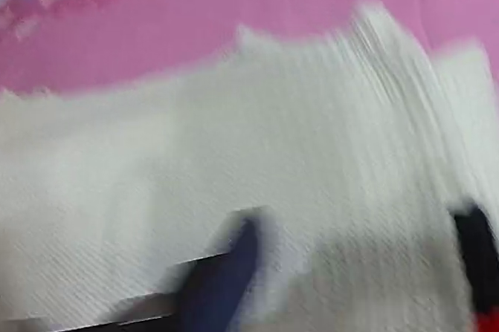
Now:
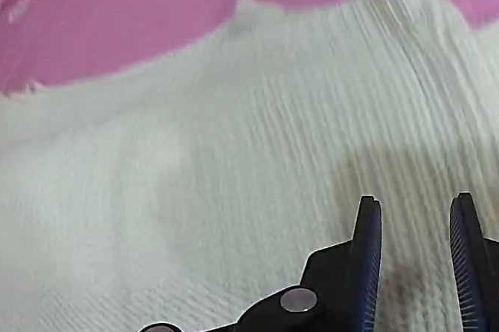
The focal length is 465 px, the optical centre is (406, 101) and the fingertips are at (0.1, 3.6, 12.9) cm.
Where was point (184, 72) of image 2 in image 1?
[188, 86]
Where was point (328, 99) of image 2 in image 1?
[313, 107]
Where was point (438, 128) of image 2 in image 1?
[404, 134]
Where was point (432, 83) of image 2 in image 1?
[400, 101]
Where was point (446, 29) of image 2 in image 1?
[411, 60]
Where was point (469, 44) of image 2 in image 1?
[428, 71]
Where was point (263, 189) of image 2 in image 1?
[258, 178]
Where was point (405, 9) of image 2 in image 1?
[380, 44]
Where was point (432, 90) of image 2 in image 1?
[400, 106]
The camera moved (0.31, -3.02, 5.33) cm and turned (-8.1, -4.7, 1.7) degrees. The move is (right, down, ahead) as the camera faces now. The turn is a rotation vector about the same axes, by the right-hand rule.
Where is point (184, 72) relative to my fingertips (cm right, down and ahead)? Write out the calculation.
Match in image 1: (188, 86)
Lens distortion: large, but it mostly cancels out here
Corrected for the turn = (188, 86) rotated by (8.1, 4.7, -1.7) degrees = (229, 27)
Parallax in x = 229 − 184 = 45 px
Pixels from centre = 229 − 406 = -177 px
Depth = (focal length × move right − pixels from centre × move ahead) / parallax = (465 × 0.31 − (-177) × 5.33) / 45 = (144.15 − (-943.41)) / 45 = 1087.56 / 45 = 24.2 cm
Right of the camera ≈ -12.6 cm
Down from the camera ≈ -1.7 cm
Offset = (right, down, depth) − fingertips = (-12.6, -1.7, 24.2) − (0.1, 3.6, 12.9) = (-12.7, -5.3, 11.3) cm
Would the fingertips close on that exact spot? no
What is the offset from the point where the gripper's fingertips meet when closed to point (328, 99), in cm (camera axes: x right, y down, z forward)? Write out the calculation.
Match in image 1: (313, 107)
Lens distortion: small
Corrected for the turn = (313, 107) rotated by (8.1, 4.7, -1.7) degrees = (351, 43)
Parallax in y = 43 − 99 = -56 px
Pixels from centre = 43 − 101 = -58 px
Depth = (focal length × move down − pixels from centre × move ahead) / parallax = (465 × (-3.02) − (-58) × 5.33) / (-56) = (-1404.3 − (-309.14)) / (-56) = -1095.16 / (-56) = 19.6 cm
Right of the camera = (x − centre x) × depth / focal length = (328 − 406) × 19.6 / 465 = -3.3 cm
Down from the camera = (y − centre y) × depth / focal length = (99 − 101) × 19.6 / 465 = -0.1 cm
Offset = (right, down, depth) − fingertips = (-3.3, -0.1, 19.6) − (0.1, 3.6, 12.9) = (-3.4, -3.7, 6.7) cm
Would the fingertips close on that exact spot? no
